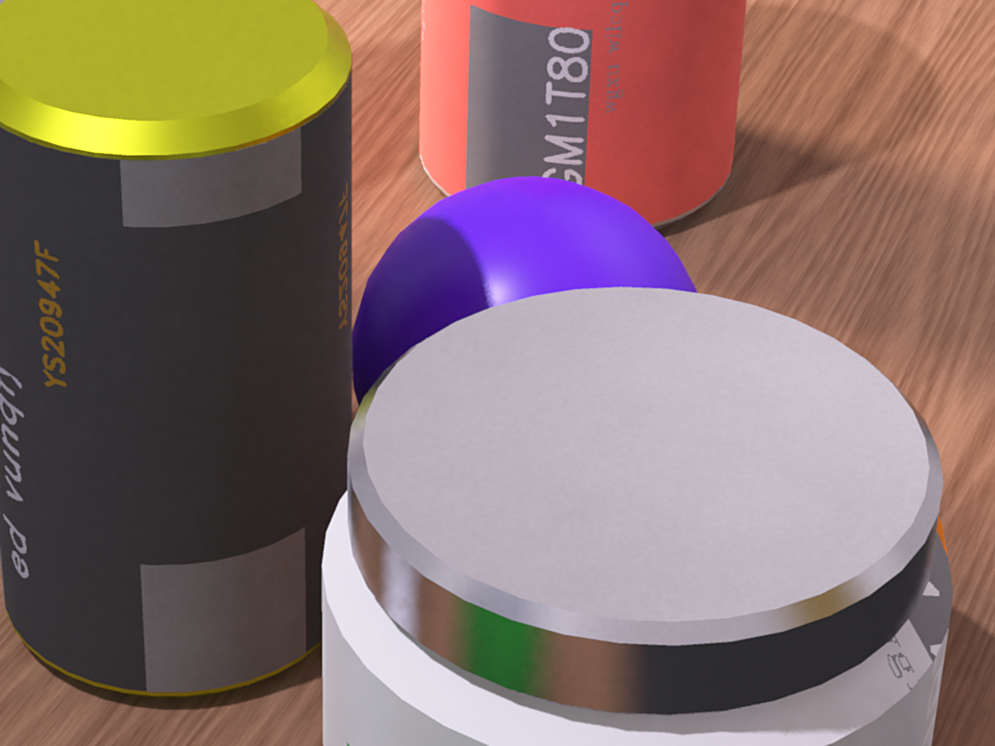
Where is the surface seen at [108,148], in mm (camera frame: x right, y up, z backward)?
(-62, 36, -479)

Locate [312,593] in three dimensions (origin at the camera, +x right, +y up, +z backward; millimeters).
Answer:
(-34, -40, -547)

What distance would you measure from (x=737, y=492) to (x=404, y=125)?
0.36 metres

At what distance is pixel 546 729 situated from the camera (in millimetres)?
368

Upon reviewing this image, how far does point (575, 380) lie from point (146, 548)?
0.481ft

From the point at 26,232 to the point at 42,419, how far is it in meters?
0.04

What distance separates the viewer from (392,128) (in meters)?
0.72

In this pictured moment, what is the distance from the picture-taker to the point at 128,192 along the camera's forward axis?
48.3 cm

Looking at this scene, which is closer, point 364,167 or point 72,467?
point 72,467

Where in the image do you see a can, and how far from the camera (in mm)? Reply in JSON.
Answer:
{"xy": [172, 334], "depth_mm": 499}

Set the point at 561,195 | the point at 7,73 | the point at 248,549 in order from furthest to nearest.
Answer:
the point at 561,195
the point at 248,549
the point at 7,73

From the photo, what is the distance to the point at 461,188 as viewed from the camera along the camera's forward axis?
68.4cm

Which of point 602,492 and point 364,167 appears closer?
point 602,492

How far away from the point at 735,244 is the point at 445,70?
3.04 inches

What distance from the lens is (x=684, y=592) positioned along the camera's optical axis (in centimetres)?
36.4

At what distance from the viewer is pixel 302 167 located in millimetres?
494

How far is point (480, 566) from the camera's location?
0.37 meters

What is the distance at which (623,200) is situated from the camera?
2.210 feet
